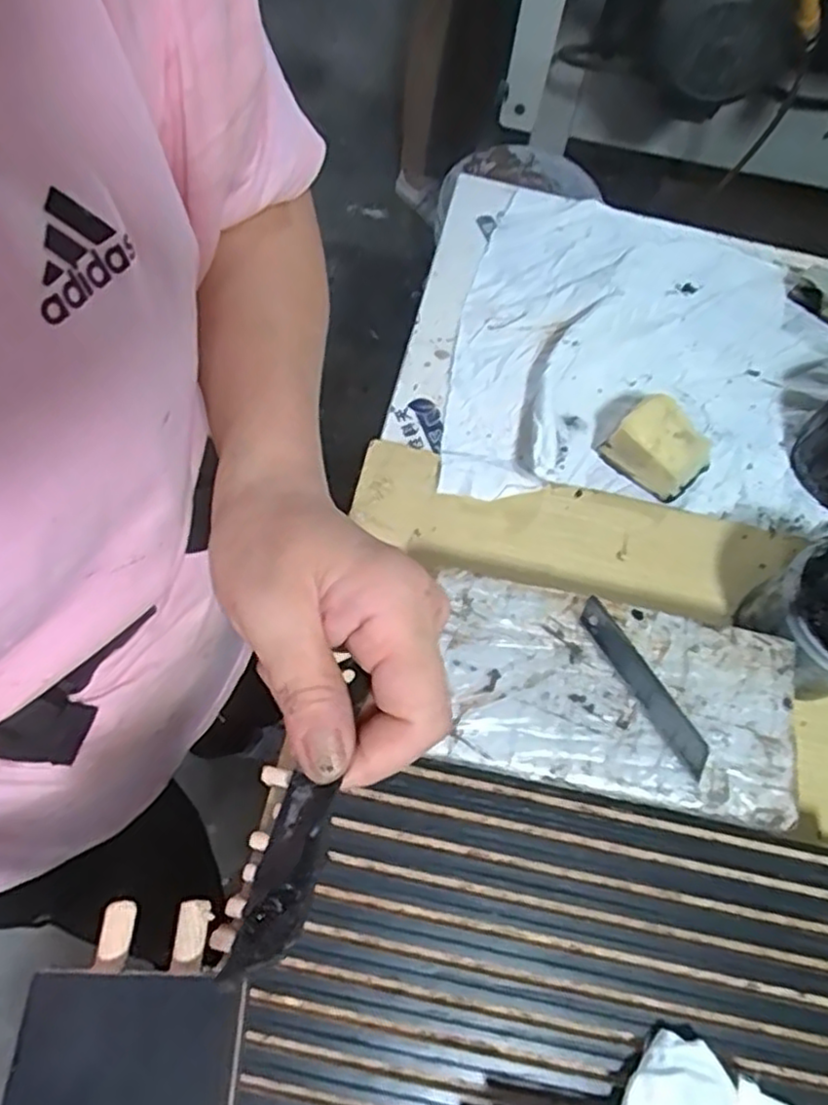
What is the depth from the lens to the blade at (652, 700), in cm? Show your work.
Edge pixels: (584, 607), (704, 768)
Real span parallel to the image plane ≈ 10.4 cm
Span in pixels = √((704 - 584)² + (768 - 607)²) = 201 px
Focal length ≈ 710 px
Distance from the camera = focal length × real span / span in pixels = 710 × 10.4 / 201 = 36.7 cm
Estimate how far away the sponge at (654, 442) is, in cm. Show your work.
Edge pixels: (624, 415), (692, 483)
Real span parallel to the image plane ≈ 6.6 cm
Span in pixels = √((692 - 624)² + (483 - 415)²) = 96 px
Distance from the camera = focal length × real span / span in pixels = 710 × 6.6 / 96 = 48.8 cm
